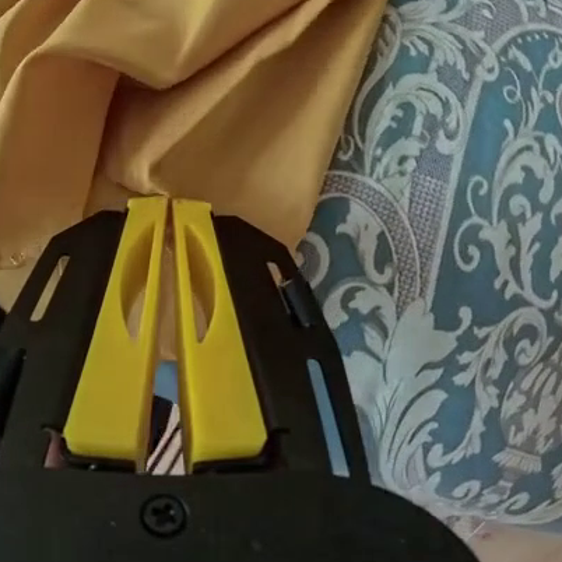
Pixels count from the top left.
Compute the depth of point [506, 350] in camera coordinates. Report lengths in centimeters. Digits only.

25

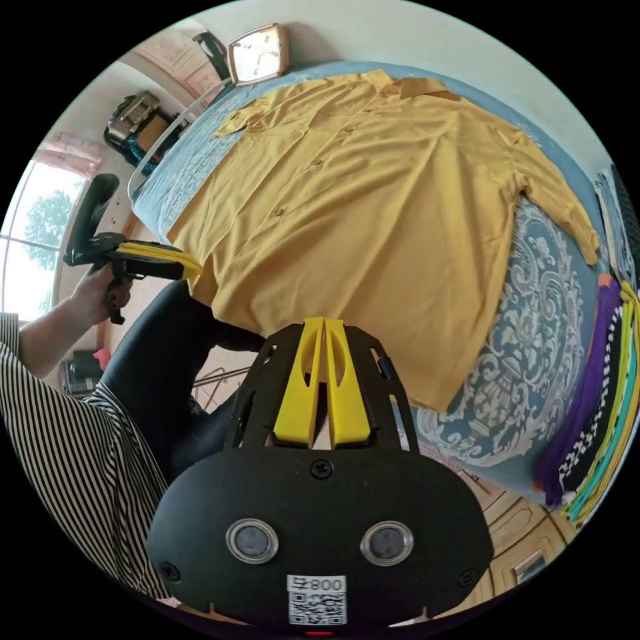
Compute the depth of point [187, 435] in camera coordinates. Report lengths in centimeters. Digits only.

25

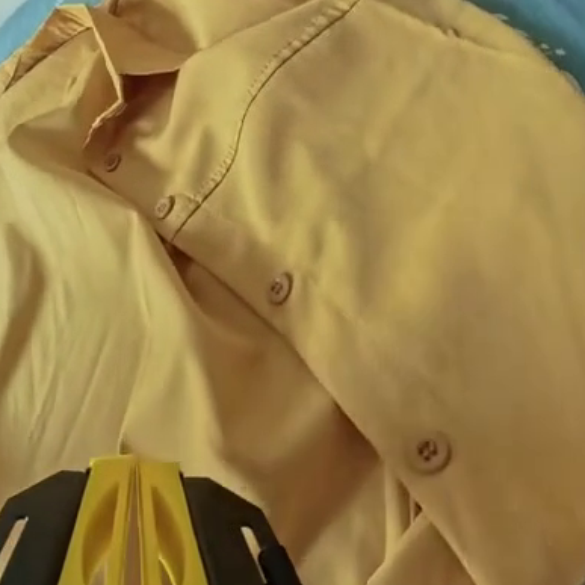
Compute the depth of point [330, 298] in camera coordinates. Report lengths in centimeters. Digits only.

23

